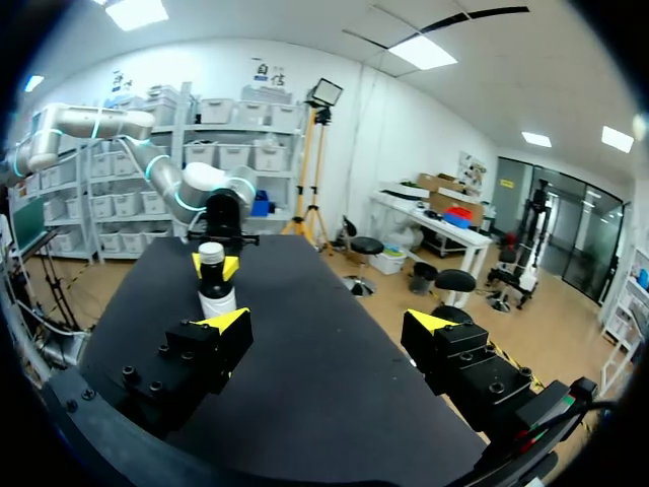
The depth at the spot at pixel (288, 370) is 32 centimetres.
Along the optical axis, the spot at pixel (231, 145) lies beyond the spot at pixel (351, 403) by 129 centimetres.
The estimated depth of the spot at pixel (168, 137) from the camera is 144 centimetres.
